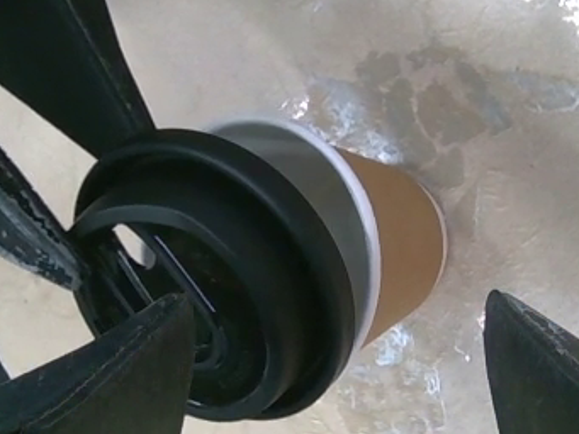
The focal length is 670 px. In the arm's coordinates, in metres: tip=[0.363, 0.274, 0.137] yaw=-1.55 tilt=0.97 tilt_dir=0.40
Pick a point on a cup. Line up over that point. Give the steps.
Cup: at (384, 221)
Where the gripper would land: (493, 273)
Offset right in the image ≈ -0.010 m
Offset up in the image ≈ 0.019 m
Image right, in the arm's axes = (cos(yaw), sin(yaw)) = (cos(-1.55), sin(-1.55)) = (0.021, -1.000)
Image up, in the arm's axes = (-sin(yaw), cos(yaw)) = (1.000, 0.021)
Move = offset right * image right + offset up * image up = -0.010 * (0.021, -1.000) + 0.019 * (1.000, 0.021) = (0.019, 0.010) m
Target = tip + move = (0.363, 0.274) + (0.019, 0.010) = (0.382, 0.284) m
Length of the move = sqrt(0.019^2 + 0.010^2) = 0.021 m
Lined up before the move (within 0.02 m)? 0.021 >= 0.02, so no
